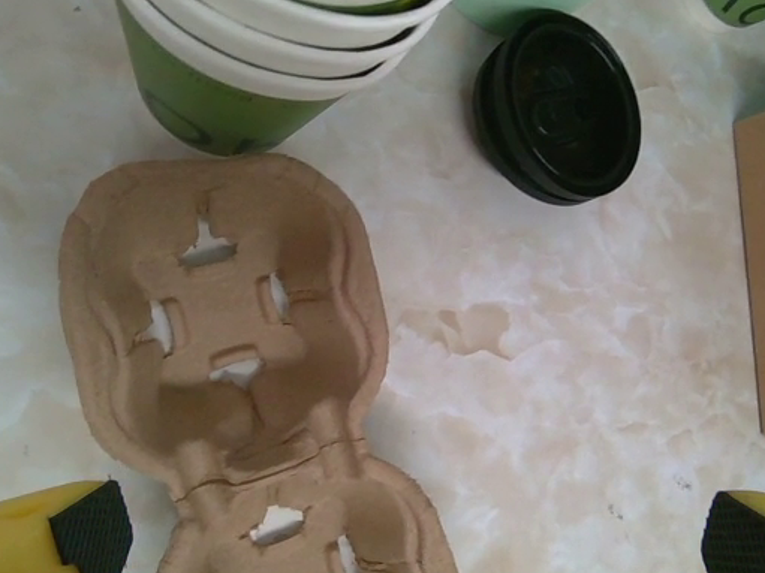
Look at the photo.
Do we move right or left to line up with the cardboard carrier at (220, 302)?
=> left
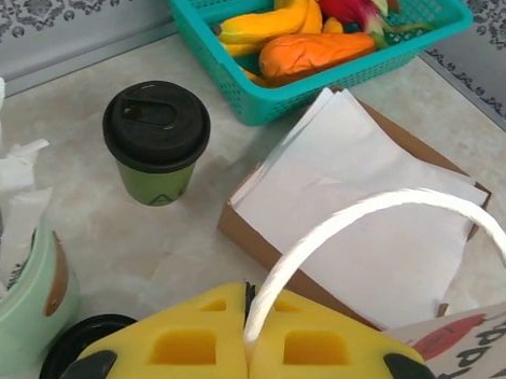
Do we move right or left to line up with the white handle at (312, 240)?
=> right
